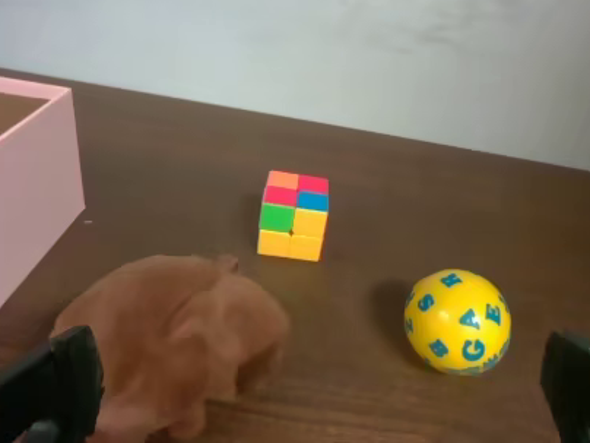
If you swept your eyes down from the top edge of the picture, which of the ball or the multicoloured puzzle cube seen at (294,209) would you come to first? Answer in JSON.
Answer:
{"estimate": "the multicoloured puzzle cube"}
If fog creeps into the image from the top edge, which of the ball or the multicoloured puzzle cube seen at (294,209) is swallowed first? Answer in JSON.
Answer:
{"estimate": "the multicoloured puzzle cube"}
Is it wrong to say the multicoloured puzzle cube seen at (294,209) isn't to the left of the ball? Answer in JSON.
Answer:
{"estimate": "yes"}
If the photo were rotated 180 degrees, which side of the ball would the multicoloured puzzle cube seen at (294,209) be on, right or left? Answer in JSON.
Answer:
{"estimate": "right"}
